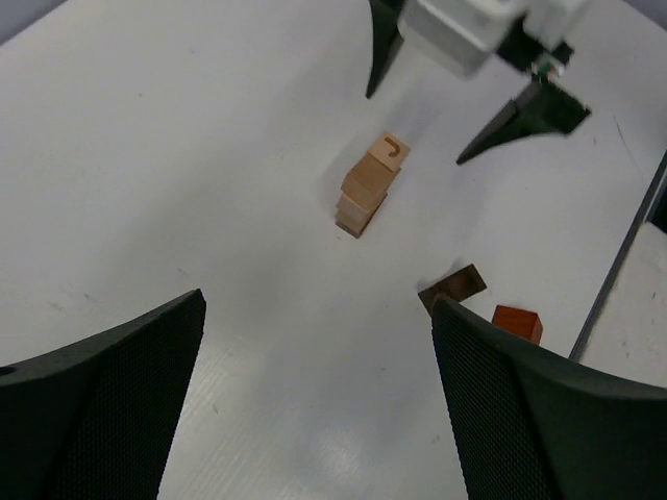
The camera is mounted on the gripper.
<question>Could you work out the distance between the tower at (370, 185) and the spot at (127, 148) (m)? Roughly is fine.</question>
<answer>0.27 m</answer>
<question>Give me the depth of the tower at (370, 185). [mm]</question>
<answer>347 mm</answer>
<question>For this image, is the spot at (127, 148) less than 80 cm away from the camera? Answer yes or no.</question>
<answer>yes</answer>
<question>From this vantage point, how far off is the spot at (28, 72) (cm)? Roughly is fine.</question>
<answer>43 cm</answer>
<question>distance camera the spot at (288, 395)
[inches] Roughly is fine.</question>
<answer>15 in</answer>
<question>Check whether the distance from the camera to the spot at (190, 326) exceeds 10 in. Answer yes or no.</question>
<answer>no</answer>
